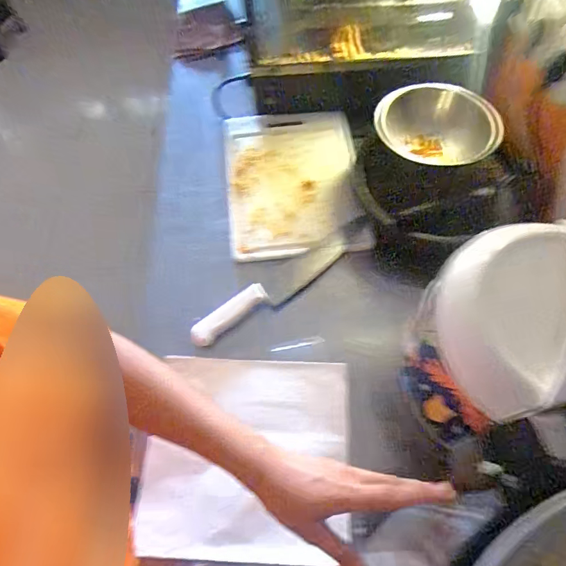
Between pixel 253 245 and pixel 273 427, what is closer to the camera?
pixel 273 427

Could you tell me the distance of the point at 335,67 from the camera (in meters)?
0.76

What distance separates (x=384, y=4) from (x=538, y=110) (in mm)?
336

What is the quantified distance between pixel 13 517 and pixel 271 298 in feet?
1.45

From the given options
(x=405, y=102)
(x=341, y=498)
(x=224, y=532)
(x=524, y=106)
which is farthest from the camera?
(x=405, y=102)

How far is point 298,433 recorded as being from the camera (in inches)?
21.63

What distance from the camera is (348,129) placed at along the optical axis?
31.27 inches

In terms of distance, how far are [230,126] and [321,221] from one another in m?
0.29

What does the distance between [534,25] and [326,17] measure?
36.5 cm

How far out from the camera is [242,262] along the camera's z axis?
691 mm

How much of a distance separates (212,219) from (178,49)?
1.786 ft

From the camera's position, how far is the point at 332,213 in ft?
2.34

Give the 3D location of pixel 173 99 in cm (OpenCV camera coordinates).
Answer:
(-24.8, -41.6, 91.6)

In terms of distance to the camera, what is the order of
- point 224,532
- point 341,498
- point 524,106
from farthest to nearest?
point 524,106 → point 224,532 → point 341,498

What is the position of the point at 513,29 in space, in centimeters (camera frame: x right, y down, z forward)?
(36.7, -40.5, 64.5)

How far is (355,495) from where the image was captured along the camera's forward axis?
32.9 centimetres

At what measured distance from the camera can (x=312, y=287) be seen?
0.66 m

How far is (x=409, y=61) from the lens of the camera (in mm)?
760

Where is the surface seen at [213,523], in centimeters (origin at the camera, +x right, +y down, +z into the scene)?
(-8.8, 30.3, 50.9)

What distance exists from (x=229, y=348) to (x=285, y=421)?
0.14 m

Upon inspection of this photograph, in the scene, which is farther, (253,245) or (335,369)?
(253,245)

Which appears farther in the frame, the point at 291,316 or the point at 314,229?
the point at 314,229

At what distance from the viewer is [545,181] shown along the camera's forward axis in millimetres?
589
